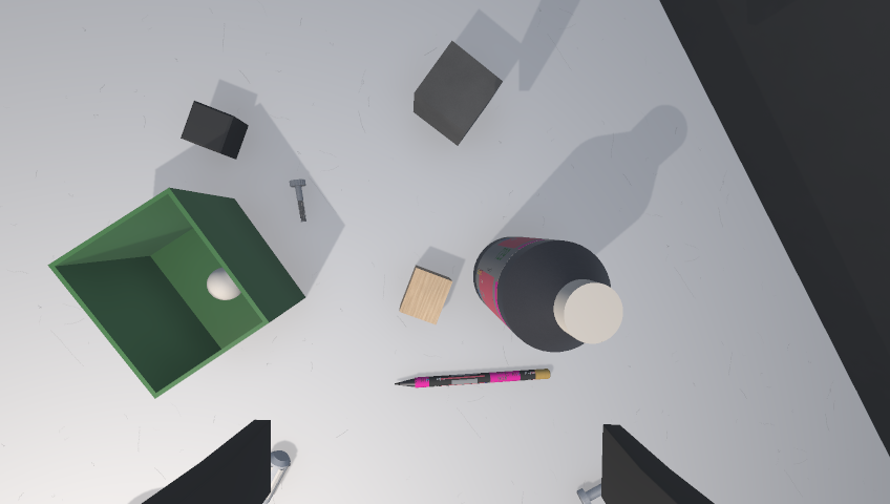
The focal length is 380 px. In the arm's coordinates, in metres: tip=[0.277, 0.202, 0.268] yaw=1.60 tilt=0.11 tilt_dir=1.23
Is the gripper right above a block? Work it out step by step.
Block: at (425, 294)
Going straight down, the gripper lands at: (418, 314)
Error right in the image ≈ 0.005 m
Error up in the image ≈ 0.015 m
Image right, in the arm's axes = (cos(yaw), sin(yaw)) = (cos(1.60), sin(1.60)) = (-0.029, 1.000)
Image up, in the arm's axes = (-sin(yaw), cos(yaw)) = (-1.000, -0.029)
Move = error right · image right + error up · image up = 0.005 · (-0.029, 1.000) + 0.015 · (-1.000, -0.029) = (-0.015, 0.005) m
Target = tip + move = (0.277, 0.202) + (-0.015, 0.005) = (0.262, 0.207) m
Distance to move = √((-0.015)² + 0.005²) = 0.016 m
Lined up (within 0.02 m)? 0.016 < 0.02, so yes
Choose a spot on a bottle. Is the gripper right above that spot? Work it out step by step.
Bottle: at (548, 292)
Going straight down, the gripper lands at: (418, 314)
Error right in the image ≈ 0.066 m
Error up in the image ≈ 0.034 m
Image right, in the arm's axes = (cos(yaw), sin(yaw)) = (cos(1.60), sin(1.60)) = (-0.029, 1.000)
Image up, in the arm's axes = (-sin(yaw), cos(yaw)) = (-1.000, -0.029)
Move = error right · image right + error up · image up = 0.066 · (-0.029, 1.000) + 0.034 · (-1.000, -0.029) = (-0.036, 0.065) m
Target = tip + move = (0.277, 0.202) + (-0.036, 0.065) = (0.241, 0.267) m
Distance to move = √((-0.036)² + 0.065²) = 0.074 m
Lined up (within 0.02 m)? 0.074 ≥ 0.02, so no
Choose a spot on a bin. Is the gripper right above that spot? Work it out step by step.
Bin: at (167, 284)
Going straight down, the gripper lands at: (418, 314)
Error right in the image ≈ -0.194 m
Error up in the image ≈ 0.022 m
Image right, in the arm's axes = (cos(yaw), sin(yaw)) = (cos(1.60), sin(1.60)) = (-0.029, 1.000)
Image up, in the arm's axes = (-sin(yaw), cos(yaw)) = (-1.000, -0.029)
Move = error right · image right + error up · image up = -0.194 · (-0.029, 1.000) + 0.022 · (-1.000, -0.029) = (-0.016, -0.195) m
Target = tip + move = (0.277, 0.202) + (-0.016, -0.195) = (0.261, 0.007) m
Distance to move = √((-0.016)² + (-0.195)²) = 0.196 m
Lined up (within 0.02 m)? 0.196 ≥ 0.02, so no
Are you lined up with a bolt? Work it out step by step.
Bolt: at (299, 196)
Going straight down, the gripper lands at: (418, 314)
Error right in the image ≈ -0.094 m
Error up in the image ≈ 0.091 m
Image right, in the arm's axes = (cos(yaw), sin(yaw)) = (cos(1.60), sin(1.60)) = (-0.029, 1.000)
Image up, in the arm's axes = (-sin(yaw), cos(yaw)) = (-1.000, -0.029)
Move = error right · image right + error up · image up = -0.094 · (-0.029, 1.000) + 0.091 · (-1.000, -0.029) = (-0.088, -0.097) m
Target = tip + move = (0.277, 0.202) + (-0.088, -0.097) = (0.189, 0.105) m
Distance to move = √((-0.088)² + (-0.097)²) = 0.131 m
Lined up (within 0.02 m)? 0.131 ≥ 0.02, so no
